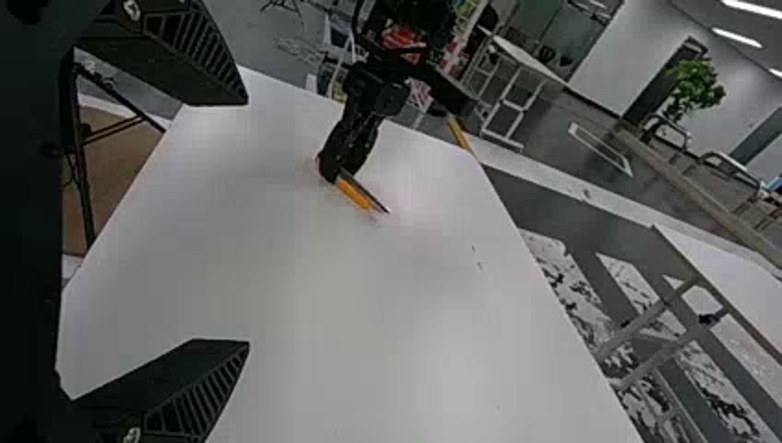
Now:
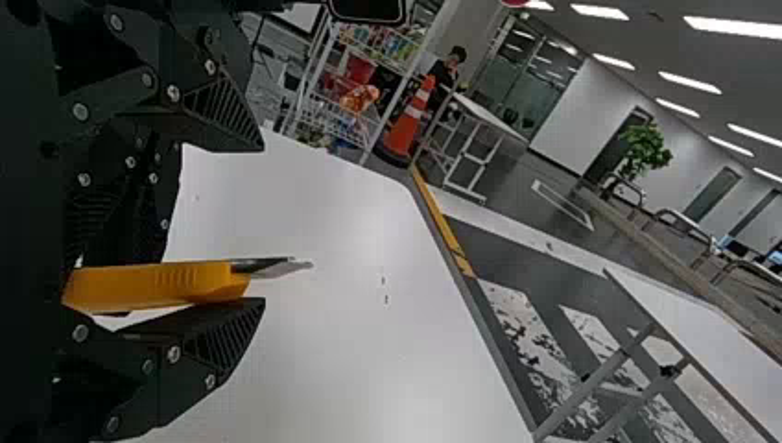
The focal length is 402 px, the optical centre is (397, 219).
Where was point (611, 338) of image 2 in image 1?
[646, 285]
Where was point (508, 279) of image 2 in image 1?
[544, 227]
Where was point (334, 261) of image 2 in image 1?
[432, 237]
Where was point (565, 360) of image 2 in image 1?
[601, 306]
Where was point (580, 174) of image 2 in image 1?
[619, 115]
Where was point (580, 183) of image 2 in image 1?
[619, 125]
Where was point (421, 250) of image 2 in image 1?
[495, 220]
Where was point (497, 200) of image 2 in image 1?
[533, 146]
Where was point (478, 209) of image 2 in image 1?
[516, 157]
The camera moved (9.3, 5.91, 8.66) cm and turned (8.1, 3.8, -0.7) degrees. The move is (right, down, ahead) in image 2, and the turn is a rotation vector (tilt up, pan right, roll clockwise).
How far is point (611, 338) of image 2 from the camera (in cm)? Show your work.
In image 1: (646, 285)
Lens distortion: small
Without the rotation = (646, 285) rotated by (-8.1, -3.8, 0.7) degrees = (617, 344)
Parallax in x = 617 - 611 = 6 px, too small to triangulate
Depth: about 266.4 cm
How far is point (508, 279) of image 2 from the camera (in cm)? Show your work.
In image 1: (544, 227)
Lens distortion: small
Without the rotation = (544, 227) rotated by (-8.1, -3.8, 0.7) degrees = (516, 285)
Parallax in x = 516 - 508 = 8 px, too small to triangulate
Depth: about 266.0 cm
